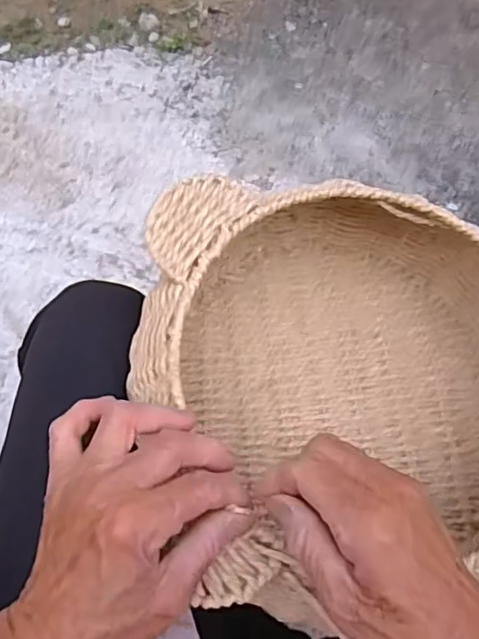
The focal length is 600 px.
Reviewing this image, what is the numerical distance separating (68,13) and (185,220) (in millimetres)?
1339

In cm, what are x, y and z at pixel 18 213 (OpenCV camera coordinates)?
(-42.1, -20.4, 111.7)

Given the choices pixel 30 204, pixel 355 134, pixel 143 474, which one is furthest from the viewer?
pixel 355 134

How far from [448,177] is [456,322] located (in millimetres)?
758

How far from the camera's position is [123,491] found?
0.993 feet

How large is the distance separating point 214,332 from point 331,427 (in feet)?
0.400

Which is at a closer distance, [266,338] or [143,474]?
[143,474]

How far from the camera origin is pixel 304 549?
0.298 m

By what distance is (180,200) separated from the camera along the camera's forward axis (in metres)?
0.411

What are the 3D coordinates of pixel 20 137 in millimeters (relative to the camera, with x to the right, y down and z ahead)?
(-467, -389, 1236)

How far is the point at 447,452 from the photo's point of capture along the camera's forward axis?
0.496 meters

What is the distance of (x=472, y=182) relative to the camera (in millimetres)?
1198

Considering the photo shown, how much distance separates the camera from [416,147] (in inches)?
48.89

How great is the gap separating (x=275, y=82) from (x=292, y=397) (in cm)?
102.7

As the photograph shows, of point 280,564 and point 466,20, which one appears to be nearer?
point 280,564

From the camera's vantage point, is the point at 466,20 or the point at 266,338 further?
the point at 466,20

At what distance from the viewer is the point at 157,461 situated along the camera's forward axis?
12.41 inches

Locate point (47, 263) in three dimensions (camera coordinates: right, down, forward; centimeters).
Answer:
(-34.7, -10.3, 106.8)

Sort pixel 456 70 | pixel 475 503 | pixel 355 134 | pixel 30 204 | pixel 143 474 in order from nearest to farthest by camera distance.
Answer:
pixel 143 474
pixel 475 503
pixel 30 204
pixel 355 134
pixel 456 70

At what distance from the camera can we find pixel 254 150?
121.3cm

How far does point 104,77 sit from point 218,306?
3.350 ft

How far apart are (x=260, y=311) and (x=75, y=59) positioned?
1.120 m

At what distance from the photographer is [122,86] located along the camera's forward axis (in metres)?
1.316
